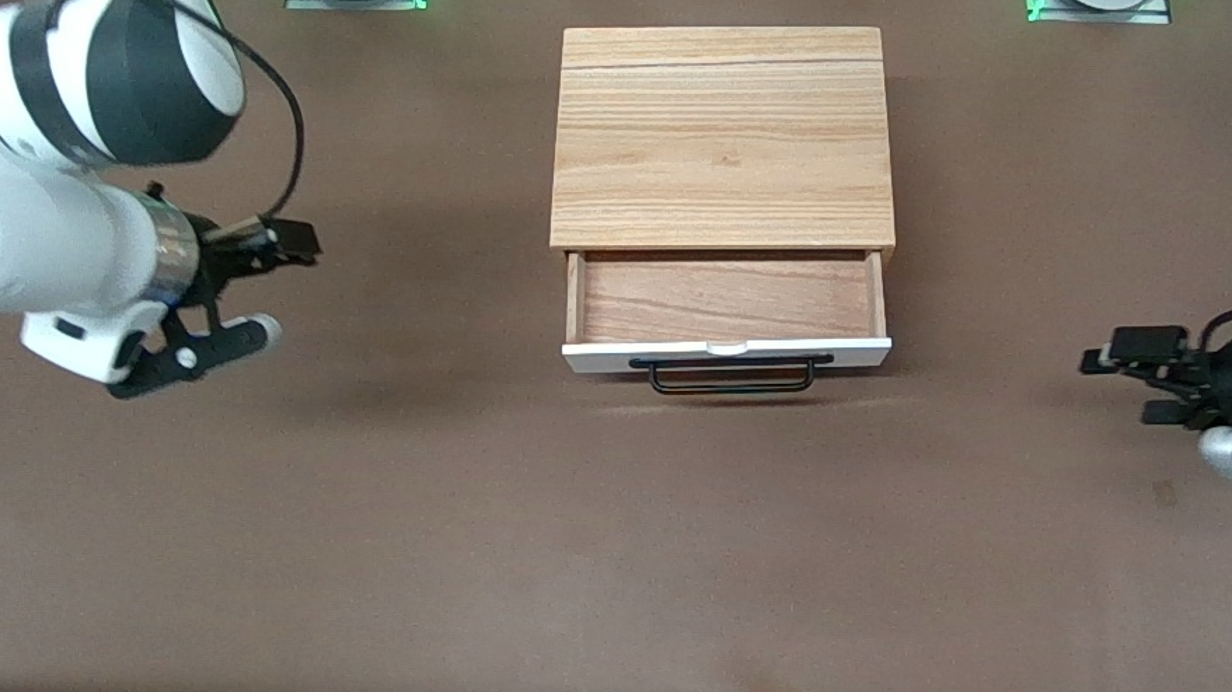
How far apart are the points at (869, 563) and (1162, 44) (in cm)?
80.5
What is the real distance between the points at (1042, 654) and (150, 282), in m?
0.910
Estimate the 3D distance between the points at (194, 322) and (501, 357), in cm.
38.2
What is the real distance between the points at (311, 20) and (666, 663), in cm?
97.1
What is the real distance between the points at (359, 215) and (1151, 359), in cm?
93.1
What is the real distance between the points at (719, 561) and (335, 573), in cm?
42.8
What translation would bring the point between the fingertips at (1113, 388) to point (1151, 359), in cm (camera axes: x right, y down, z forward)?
-1.6, -3.0, -10.3
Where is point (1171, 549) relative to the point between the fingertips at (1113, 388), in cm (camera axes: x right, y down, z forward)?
16.1, 19.8, 22.4
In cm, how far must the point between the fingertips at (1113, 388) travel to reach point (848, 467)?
34.2
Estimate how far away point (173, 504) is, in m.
1.046
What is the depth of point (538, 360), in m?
1.103
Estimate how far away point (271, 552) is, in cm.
102.9
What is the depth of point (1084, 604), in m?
1.004
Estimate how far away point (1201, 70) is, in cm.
122.7
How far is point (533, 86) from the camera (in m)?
1.225
